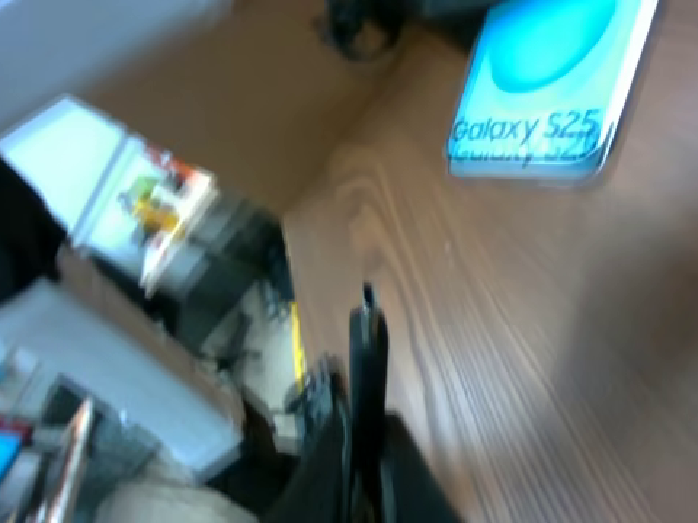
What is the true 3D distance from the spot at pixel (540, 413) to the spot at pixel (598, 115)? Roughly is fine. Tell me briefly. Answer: Best guess: 28 cm.
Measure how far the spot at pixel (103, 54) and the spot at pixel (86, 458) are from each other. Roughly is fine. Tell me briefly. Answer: Estimated: 146 cm.
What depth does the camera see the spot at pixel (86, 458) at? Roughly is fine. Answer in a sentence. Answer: Its depth is about 136 cm.
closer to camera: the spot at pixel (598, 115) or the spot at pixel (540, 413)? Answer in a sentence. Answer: The spot at pixel (598, 115) is nearer.
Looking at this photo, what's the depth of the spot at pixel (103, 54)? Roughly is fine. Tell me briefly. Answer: Looks like 23 cm.
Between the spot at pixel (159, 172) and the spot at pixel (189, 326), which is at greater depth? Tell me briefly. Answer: Probably the spot at pixel (189, 326).
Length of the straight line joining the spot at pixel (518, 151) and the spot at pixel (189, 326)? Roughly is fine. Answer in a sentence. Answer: My estimate is 309 cm.
